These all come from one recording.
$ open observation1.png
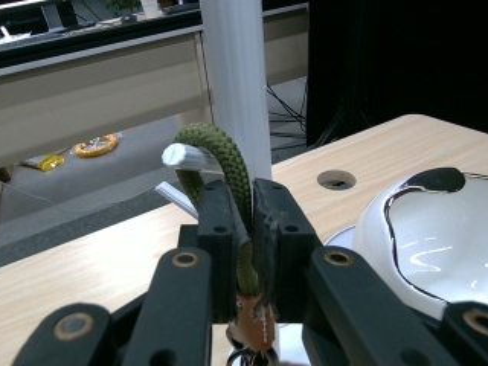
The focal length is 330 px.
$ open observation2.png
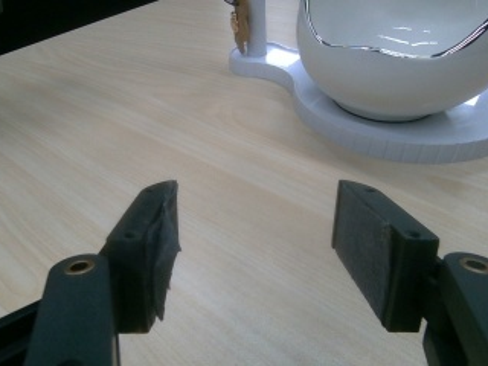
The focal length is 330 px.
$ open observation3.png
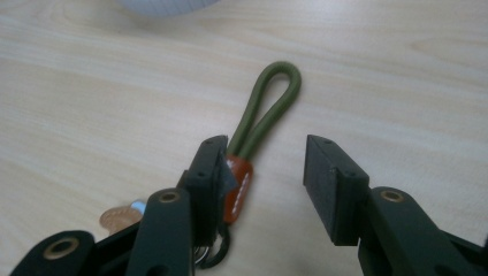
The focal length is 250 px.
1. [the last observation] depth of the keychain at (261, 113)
approx. 0.15m
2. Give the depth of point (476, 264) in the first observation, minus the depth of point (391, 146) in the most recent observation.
0.15m
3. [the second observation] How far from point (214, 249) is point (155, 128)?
approx. 0.13m
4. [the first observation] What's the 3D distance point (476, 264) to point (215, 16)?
approx. 0.28m
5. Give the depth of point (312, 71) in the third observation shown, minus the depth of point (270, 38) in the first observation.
-1.54m
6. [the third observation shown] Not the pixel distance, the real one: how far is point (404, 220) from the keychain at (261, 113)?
approx. 0.10m
